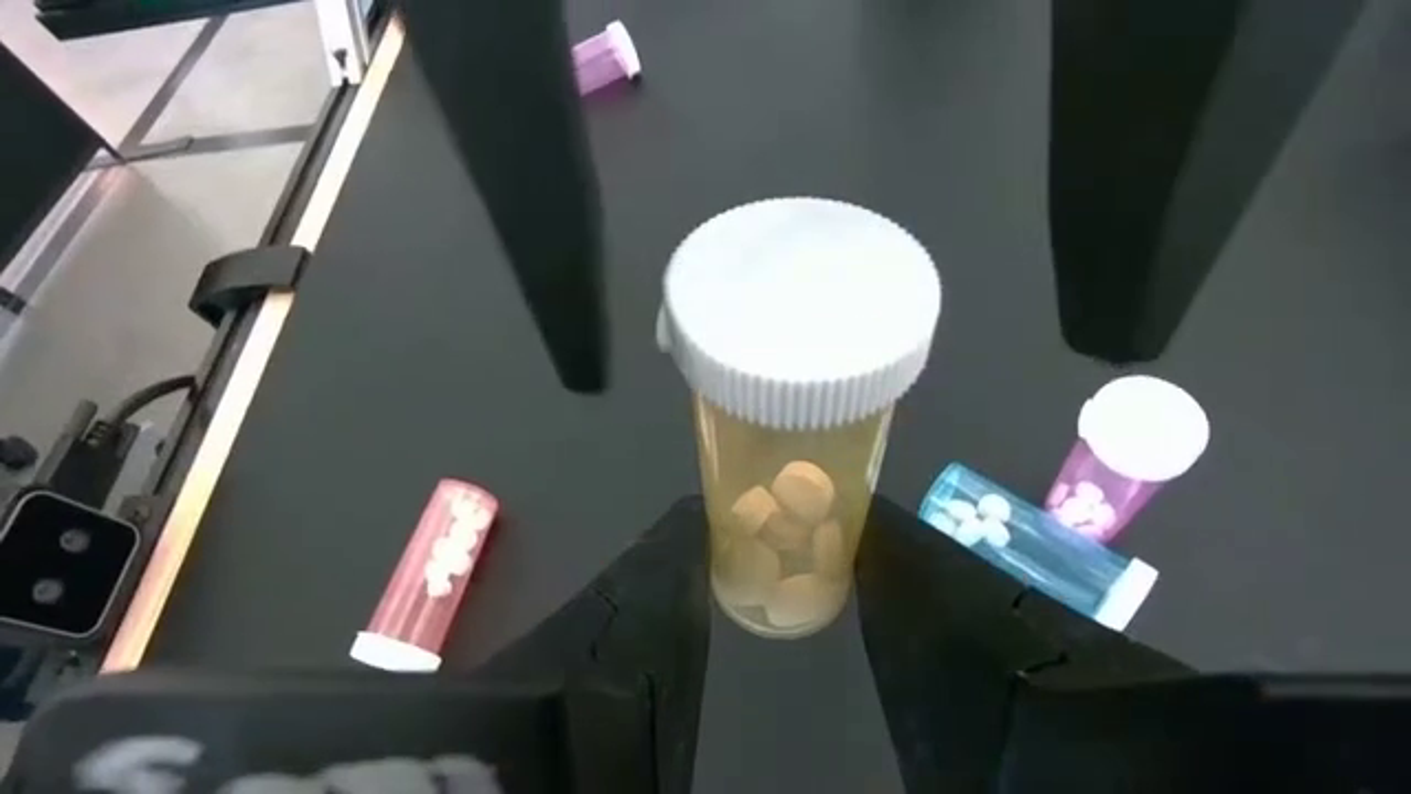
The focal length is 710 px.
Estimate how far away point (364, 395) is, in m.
0.299
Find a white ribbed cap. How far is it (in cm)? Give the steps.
Pixel: (801, 307)
Edges: (665, 291), (930, 335)
Apparent size = √((930 − 665)² + (335 − 291)²) = 269 px
Physical size ≈ 2.7 cm
Depth = focal length × physical size ÷ apparent size = 710 × 2.7 ÷ 269 = 7.1 cm
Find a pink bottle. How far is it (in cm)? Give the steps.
Pixel: (400, 642)
Edges: (400, 565), (461, 595)
Apparent size = √((461 − 400)² + (595 − 565)²) = 68 px
Physical size ≈ 2.2 cm
Depth = focal length × physical size ÷ apparent size = 710 × 2.2 ÷ 68 = 23.0 cm
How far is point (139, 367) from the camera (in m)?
1.562
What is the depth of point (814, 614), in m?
0.102
